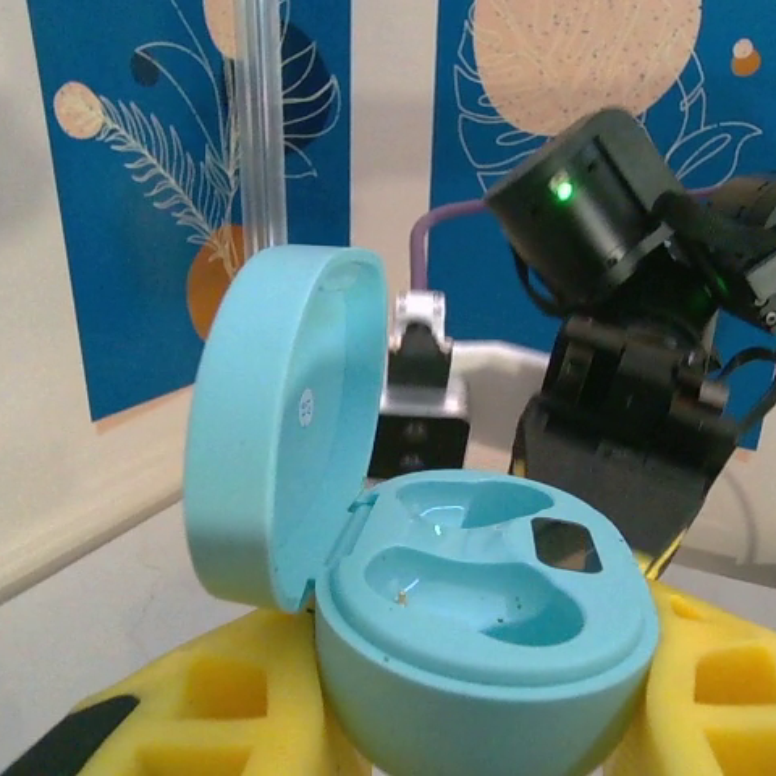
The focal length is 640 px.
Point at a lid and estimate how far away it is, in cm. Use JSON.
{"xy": [253, 493], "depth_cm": 5.8}
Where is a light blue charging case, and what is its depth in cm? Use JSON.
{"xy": [485, 642], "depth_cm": 6.0}
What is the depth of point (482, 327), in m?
0.796
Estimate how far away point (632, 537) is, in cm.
17.8
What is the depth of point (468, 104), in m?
0.727
